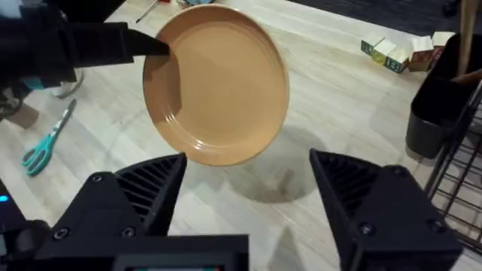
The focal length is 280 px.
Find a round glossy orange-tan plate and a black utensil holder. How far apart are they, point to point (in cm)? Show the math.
Round glossy orange-tan plate: at (216, 87), depth ≈ 32.2 cm
Black utensil holder: at (440, 100), depth ≈ 40.2 cm
Gap across the image ≈ 32.0 cm
Depth gap = 40.2 - 32.2 = 8.0 cm
Distance = √(gap across the image² + depth gap²) = √(32.0² + 8.0²) = 33.0 cm
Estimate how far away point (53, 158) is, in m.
0.666
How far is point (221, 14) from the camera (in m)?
0.286
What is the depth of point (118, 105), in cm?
68.5
